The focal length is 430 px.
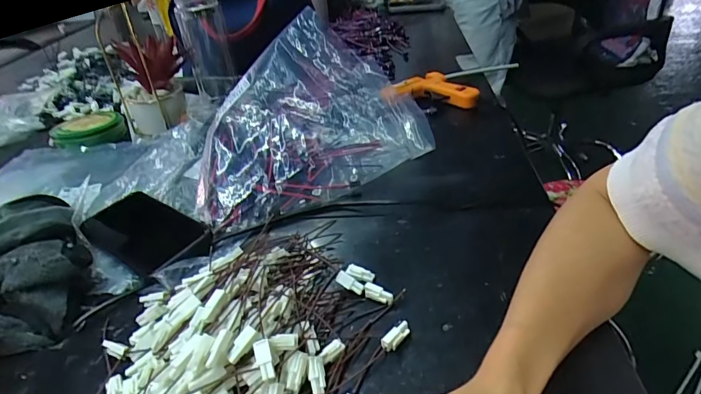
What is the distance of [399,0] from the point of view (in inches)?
48.22

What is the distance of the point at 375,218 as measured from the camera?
45.1 cm

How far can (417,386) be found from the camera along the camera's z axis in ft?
0.987

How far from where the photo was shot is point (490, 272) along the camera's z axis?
37.5cm

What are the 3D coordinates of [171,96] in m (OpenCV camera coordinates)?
(-0.273, -0.154, 0.660)

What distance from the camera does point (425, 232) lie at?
42.8 centimetres

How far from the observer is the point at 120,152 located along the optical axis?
0.633 meters

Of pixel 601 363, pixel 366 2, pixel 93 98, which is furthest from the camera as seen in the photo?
pixel 366 2

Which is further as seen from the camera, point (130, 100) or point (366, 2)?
point (366, 2)

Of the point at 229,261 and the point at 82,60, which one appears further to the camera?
the point at 82,60

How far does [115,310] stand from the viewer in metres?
0.386

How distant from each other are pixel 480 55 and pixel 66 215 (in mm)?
1236

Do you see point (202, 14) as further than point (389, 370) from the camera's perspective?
Yes

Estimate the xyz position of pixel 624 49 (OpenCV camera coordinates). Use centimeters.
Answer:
(94.4, -50.7, 148.9)

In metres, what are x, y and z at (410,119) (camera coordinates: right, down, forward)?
(0.078, -0.102, 0.564)

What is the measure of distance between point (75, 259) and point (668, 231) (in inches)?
18.66

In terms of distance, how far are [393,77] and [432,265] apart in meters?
0.498

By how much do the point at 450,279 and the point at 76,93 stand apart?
2.624ft

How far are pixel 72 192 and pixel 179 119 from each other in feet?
0.593

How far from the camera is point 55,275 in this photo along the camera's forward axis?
1.236 ft

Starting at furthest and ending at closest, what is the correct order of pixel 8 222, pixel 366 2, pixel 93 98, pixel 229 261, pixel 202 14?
pixel 366 2 > pixel 93 98 > pixel 202 14 > pixel 8 222 > pixel 229 261

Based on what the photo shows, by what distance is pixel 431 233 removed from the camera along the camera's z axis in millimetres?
424

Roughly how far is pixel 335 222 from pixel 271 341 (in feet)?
0.580
